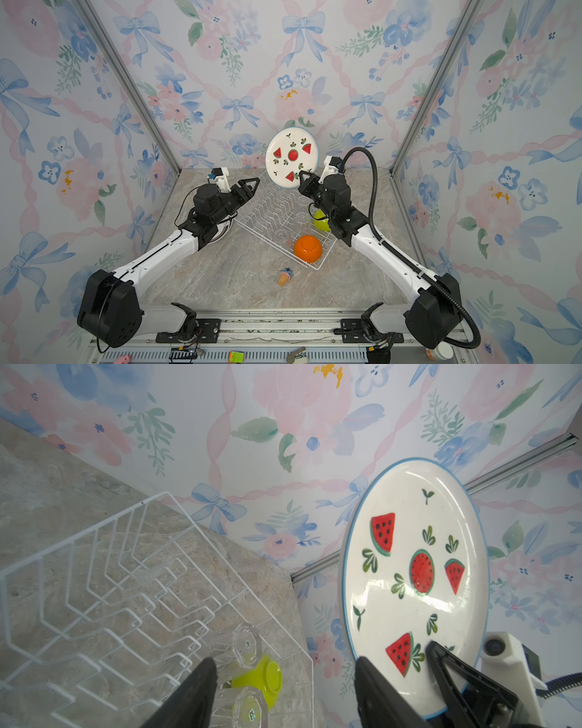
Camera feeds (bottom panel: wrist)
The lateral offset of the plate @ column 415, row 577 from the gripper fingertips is 4.9 in right.
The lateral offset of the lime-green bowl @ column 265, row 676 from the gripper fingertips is 1.4 in left.
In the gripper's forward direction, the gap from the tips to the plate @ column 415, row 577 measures 3.9 in.
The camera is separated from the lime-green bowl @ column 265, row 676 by 14.7 in.
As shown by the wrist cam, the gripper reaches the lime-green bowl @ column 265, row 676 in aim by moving down.
